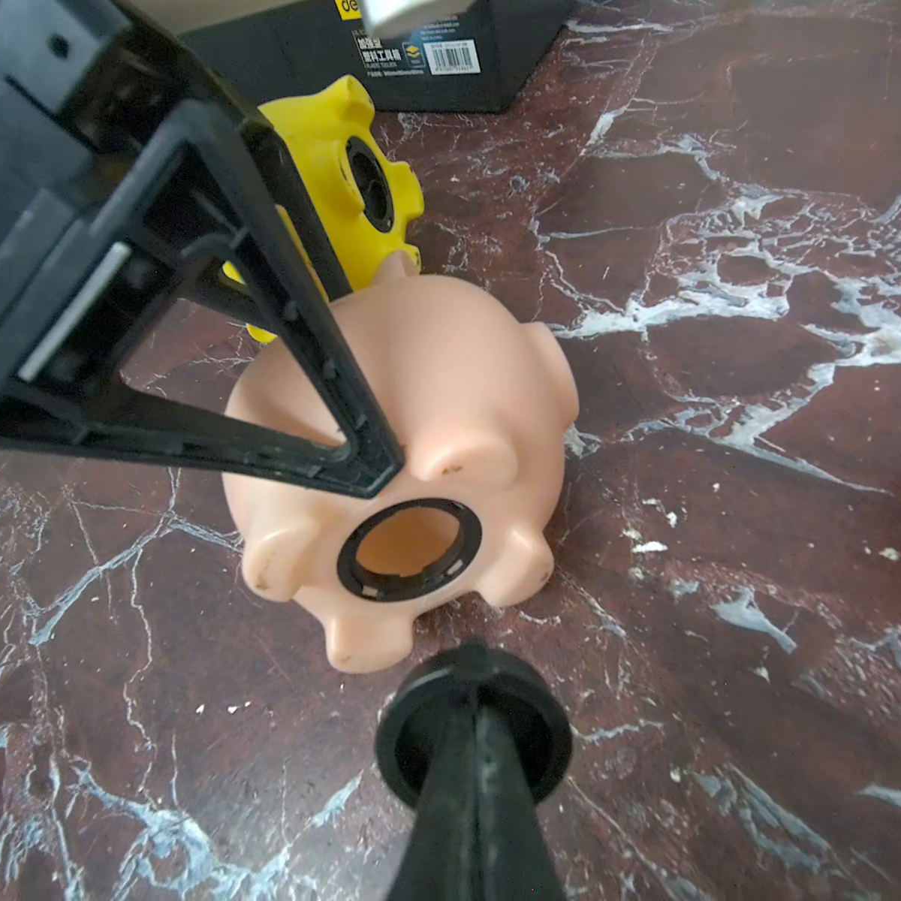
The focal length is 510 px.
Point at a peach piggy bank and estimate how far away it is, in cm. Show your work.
Position in the image: (471, 380)
Endpoints: (323, 627), (515, 320)
Apparent span = sqrt((515 - 323)^2 + (627 - 320)^2) = 362 px
Physical span ≈ 10.8 cm
Distance = focal length * physical span / apparent span = 510 * 10.8 / 362 = 15.2 cm
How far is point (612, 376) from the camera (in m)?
0.239
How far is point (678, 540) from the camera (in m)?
0.194
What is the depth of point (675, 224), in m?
0.277
